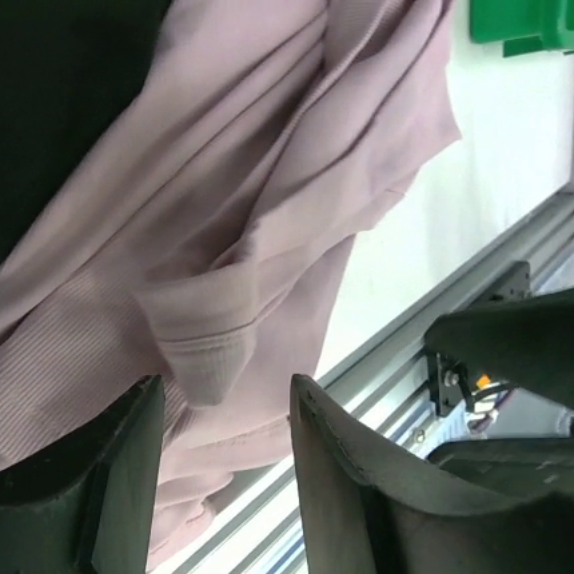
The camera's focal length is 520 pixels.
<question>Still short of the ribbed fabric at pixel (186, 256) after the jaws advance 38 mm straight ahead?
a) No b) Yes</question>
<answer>b)</answer>
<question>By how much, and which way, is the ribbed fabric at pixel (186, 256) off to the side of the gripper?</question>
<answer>0.015 m to the left.</answer>
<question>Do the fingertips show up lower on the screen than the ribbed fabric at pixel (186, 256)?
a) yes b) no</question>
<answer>a)</answer>
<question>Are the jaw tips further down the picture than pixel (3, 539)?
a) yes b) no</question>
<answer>b)</answer>
